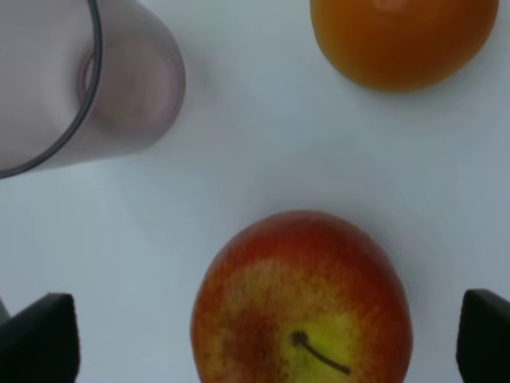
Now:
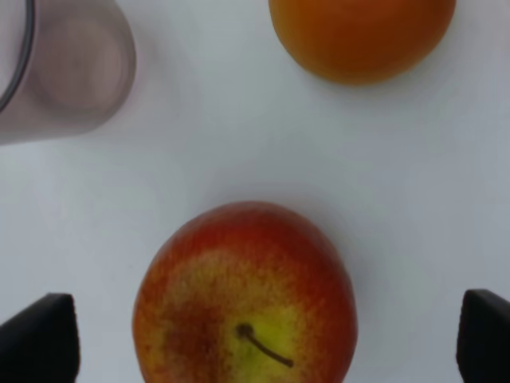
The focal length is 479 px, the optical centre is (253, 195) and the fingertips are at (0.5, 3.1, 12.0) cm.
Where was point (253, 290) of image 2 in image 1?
[307, 298]
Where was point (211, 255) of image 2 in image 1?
[265, 264]
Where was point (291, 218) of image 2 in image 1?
[341, 226]
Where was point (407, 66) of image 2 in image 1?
[450, 72]
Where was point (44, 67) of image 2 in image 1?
[107, 93]
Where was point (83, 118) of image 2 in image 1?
[139, 137]
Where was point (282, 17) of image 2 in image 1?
[324, 28]
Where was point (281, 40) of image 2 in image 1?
[323, 50]
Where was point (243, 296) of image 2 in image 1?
[297, 304]
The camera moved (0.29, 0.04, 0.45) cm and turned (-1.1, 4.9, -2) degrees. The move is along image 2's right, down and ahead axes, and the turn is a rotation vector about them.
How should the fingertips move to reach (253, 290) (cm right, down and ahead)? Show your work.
In image 1: (307, 298)
Lens distortion: small
Corrected for the turn = (307, 298) rotated by (1.1, -4.9, 2) degrees = (262, 289)
Parallax in x = 262 - 253 = 9 px, too small to triangulate
Depth by eye: about 14.7 cm
Right of the camera = (x - centre x) * depth / focal length = (253 - 253) * 14.7 / 479 = 0.0 cm
Down from the camera = (y - centre y) * depth / focal length = (290 - 195) * 14.7 / 479 = 2.9 cm
Offset = (right, down, depth) - fingertips = (0.0, 2.9, 14.7) - (0.5, 3.1, 12.0) = (-0.5, -0.2, 2.7) cm
Is that point where the fingertips would close? no
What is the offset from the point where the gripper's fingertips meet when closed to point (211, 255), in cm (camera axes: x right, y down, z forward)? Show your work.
In image 1: (265, 264)
Lens distortion: small
Corrected for the turn = (265, 264) rotated by (1.1, -4.9, 2) degrees = (222, 254)
Parallax in x = 222 - 211 = 11 px
Pixels from centre = 222 - 253 = -31 px
Depth = (focal length * move right - pixels from centre * move ahead) / parallax = (479 * 0.29 - (-31) * 0.45) / 11 = (138.91 - (-13.95)) / 11 = 152.86 / 11 = 13.9 cm
Right of the camera = (x - centre x) * depth / focal length = (211 - 253) * 13.9 / 479 = -1.2 cm
Down from the camera = (y - centre y) * depth / focal length = (255 - 195) * 13.9 / 479 = 1.7 cm
Offset = (right, down, depth) - fingertips = (-1.2, 1.7, 13.9) - (0.5, 3.1, 12.0) = (-1.7, -1.4, 1.9) cm
Is that point where the fingertips would close? no
